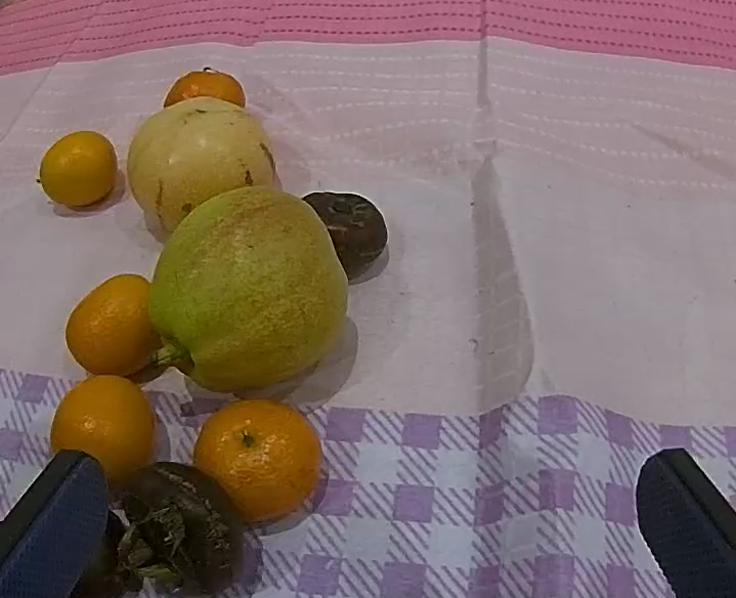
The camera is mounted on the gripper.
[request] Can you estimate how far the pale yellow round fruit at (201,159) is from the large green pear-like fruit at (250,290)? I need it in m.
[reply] 0.09 metres
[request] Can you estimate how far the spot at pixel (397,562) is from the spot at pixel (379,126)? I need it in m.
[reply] 0.20 metres
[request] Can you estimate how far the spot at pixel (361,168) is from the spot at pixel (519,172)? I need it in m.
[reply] 0.07 metres
